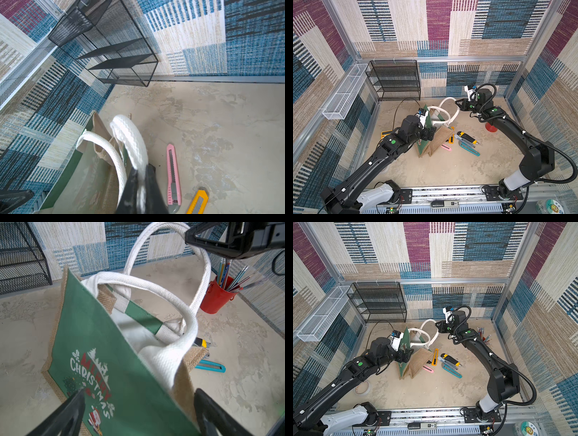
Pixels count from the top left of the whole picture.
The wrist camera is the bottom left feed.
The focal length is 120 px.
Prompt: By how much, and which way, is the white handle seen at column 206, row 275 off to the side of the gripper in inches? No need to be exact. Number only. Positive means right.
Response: +4

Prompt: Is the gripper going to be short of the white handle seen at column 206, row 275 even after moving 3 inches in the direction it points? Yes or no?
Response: yes

